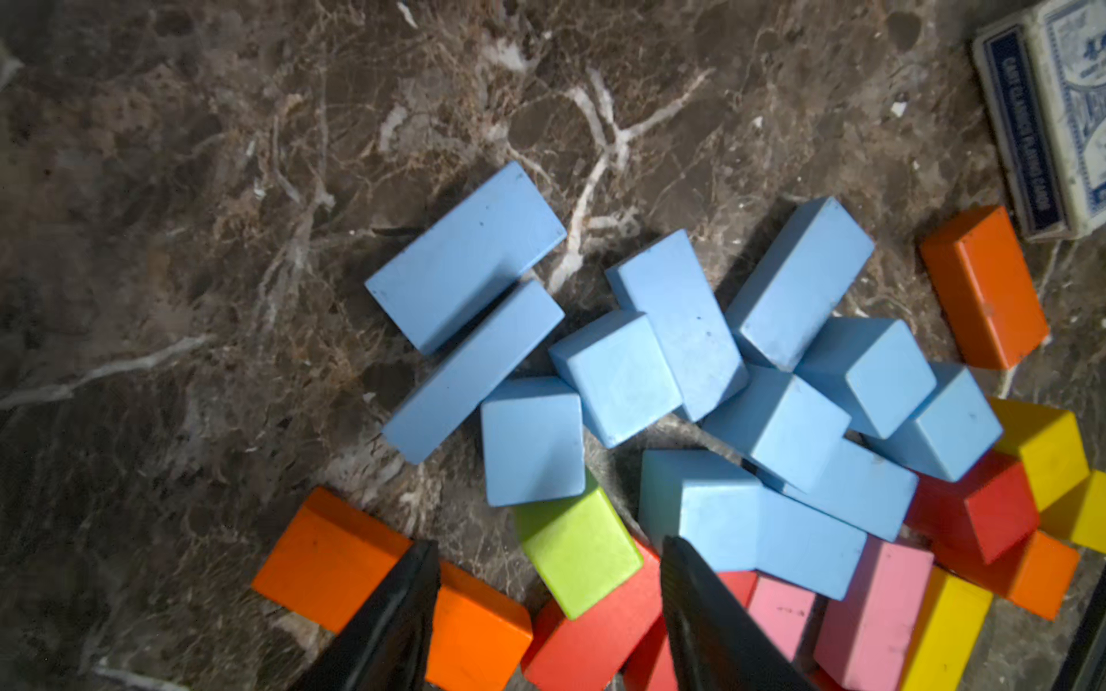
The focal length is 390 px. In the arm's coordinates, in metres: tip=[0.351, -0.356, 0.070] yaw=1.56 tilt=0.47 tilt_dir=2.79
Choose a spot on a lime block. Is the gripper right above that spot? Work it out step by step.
Lime block: at (578, 550)
Where the gripper would land: (531, 511)
Error right in the image ≈ 0.015 m
Error up in the image ≈ -0.014 m
Image right, in the arm's axes = (cos(yaw), sin(yaw)) = (cos(1.56), sin(1.56)) = (0.011, 1.000)
Image up, in the arm's axes = (-sin(yaw), cos(yaw)) = (-1.000, 0.011)
Move = error right · image right + error up · image up = 0.015 · (0.011, 1.000) + (-0.014) · (-1.000, 0.011) = (0.014, 0.015) m
New position = tip + move = (0.351, -0.356) + (0.014, 0.015) = (0.365, -0.341) m
Length of the move = √(0.014² + 0.015²) = 0.021 m
Lined up (within 0.02 m)? 0.021 ≥ 0.02, so no
